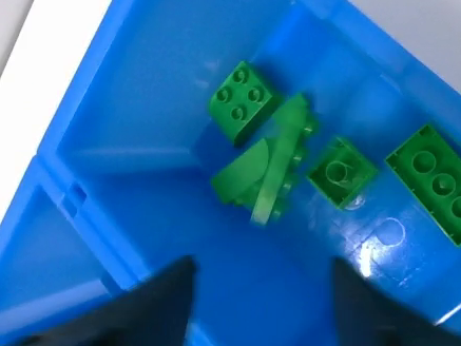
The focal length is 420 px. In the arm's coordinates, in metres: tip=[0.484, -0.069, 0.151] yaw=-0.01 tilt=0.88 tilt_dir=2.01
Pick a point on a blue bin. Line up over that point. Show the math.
Blue bin: pixel (114, 200)
Where the gripper would land: (361, 226)
Offset right in the image ~ -0.099 m
Offset up in the image ~ 0.020 m
Image right, in the arm's axes = (cos(yaw), sin(yaw)) = (cos(-0.01), sin(-0.01)) = (1.000, -0.010)
Image up, in the arm's axes = (-sin(yaw), cos(yaw)) = (0.010, 1.000)
Move = offset right * image right + offset up * image up = -0.099 * (1.000, -0.010) + 0.020 * (0.010, 1.000) = (-0.099, 0.021) m
Goal = tip + move = (0.484, -0.069) + (-0.099, 0.021) = (0.385, -0.048) m
Length of the move = sqrt((-0.099)**2 + 0.021**2) = 0.101 m
Lined up already (within 0.02 m)? 0.101 >= 0.02, so no
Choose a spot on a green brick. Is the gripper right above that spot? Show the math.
Green brick: pixel (459, 202)
Where the gripper would land: (361, 226)
Offset right in the image ~ 0.057 m
Offset up in the image ~ 0.018 m
Image right, in the arm's axes = (cos(yaw), sin(yaw)) = (cos(-0.01), sin(-0.01)) = (1.000, -0.010)
Image up, in the arm's axes = (-sin(yaw), cos(yaw)) = (0.010, 1.000)
Move = offset right * image right + offset up * image up = 0.057 * (1.000, -0.010) + 0.018 * (0.010, 1.000) = (0.057, 0.017) m
Goal = tip + move = (0.484, -0.069) + (0.057, 0.017) = (0.541, -0.052) m
Length of the move = sqrt(0.057**2 + 0.017**2) = 0.059 m
Lined up (within 0.02 m)? 0.059 >= 0.02, so no
